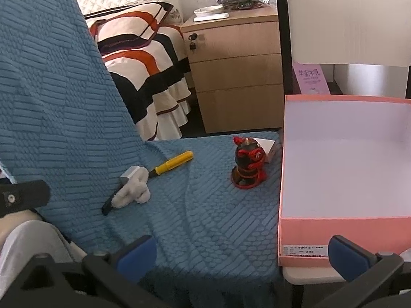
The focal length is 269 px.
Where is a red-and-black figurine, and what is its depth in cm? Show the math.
Position in the image: (248, 166)
Opposite edges: (248, 189), (250, 137)
Size in pixels = √((250 − 248)² + (189 − 137)²) = 52 px
Real size ≈ 10.4 cm
Distance = focal length × real size ÷ size in pixels = 269 × 10.4 ÷ 52 = 53.8 cm
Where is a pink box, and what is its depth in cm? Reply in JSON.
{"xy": [376, 236], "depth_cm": 32.2}
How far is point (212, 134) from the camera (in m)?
1.41
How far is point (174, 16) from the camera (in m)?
1.19
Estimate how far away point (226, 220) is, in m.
0.49
